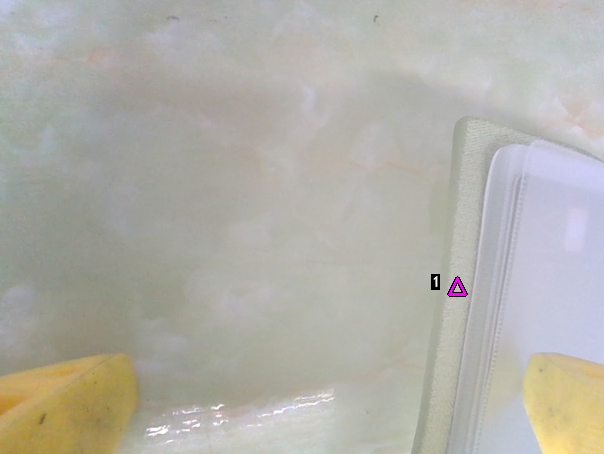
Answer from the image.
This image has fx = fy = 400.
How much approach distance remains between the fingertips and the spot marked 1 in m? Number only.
0.010
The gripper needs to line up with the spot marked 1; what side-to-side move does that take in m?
0.033 right
